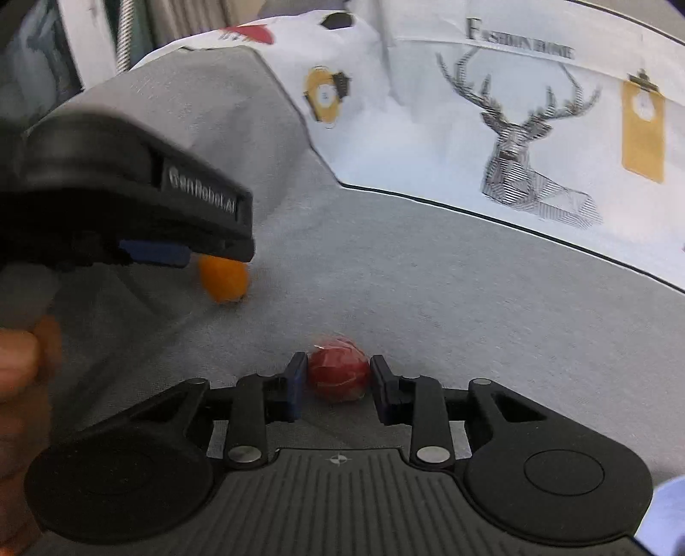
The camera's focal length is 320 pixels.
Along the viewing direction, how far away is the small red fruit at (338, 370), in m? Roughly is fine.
0.13
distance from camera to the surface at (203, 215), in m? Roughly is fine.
0.09
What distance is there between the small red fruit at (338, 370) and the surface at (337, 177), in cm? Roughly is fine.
23
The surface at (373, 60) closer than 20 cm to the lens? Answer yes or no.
No.
